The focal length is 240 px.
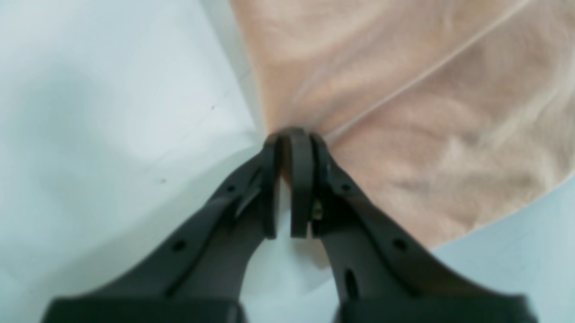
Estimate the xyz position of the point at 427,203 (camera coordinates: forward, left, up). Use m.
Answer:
(0.125, -0.069, -0.020)

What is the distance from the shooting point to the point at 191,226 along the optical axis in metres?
0.067

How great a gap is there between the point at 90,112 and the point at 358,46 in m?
0.123

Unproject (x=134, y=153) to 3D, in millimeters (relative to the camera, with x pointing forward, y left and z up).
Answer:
(110, 72, 5)

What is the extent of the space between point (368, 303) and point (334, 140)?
8.4 cm

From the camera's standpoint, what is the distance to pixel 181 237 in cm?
6.4

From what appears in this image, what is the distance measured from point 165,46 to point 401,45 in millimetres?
109

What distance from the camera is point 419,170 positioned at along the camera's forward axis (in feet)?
0.393

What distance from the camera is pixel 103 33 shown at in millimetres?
102

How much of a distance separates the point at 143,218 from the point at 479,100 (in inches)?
6.86

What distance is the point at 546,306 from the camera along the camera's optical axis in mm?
147

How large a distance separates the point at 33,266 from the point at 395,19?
0.205 metres

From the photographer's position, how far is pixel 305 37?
0.108 metres

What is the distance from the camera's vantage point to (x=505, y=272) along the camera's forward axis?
0.144m

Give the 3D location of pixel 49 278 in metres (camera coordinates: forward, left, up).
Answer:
(0.113, 0.115, -0.054)

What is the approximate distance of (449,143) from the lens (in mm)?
119

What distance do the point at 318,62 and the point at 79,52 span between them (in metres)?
0.102

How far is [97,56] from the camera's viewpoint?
0.103 meters
